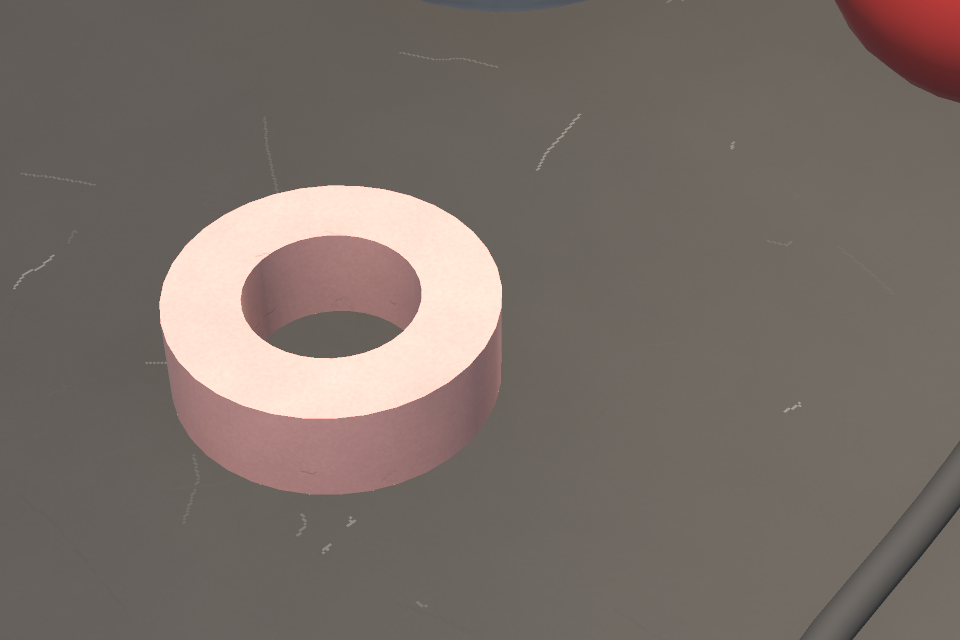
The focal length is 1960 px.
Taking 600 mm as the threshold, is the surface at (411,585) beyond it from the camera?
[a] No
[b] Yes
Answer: a
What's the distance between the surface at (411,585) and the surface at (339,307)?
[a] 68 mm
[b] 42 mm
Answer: a
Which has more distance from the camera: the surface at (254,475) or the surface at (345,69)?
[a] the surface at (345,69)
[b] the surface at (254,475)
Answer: a
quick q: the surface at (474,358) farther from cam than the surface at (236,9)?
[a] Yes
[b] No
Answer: b
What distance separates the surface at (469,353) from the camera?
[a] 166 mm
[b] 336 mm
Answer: b
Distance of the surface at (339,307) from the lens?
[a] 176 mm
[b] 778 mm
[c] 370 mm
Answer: c
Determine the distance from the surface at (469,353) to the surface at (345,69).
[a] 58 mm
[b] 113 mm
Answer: b
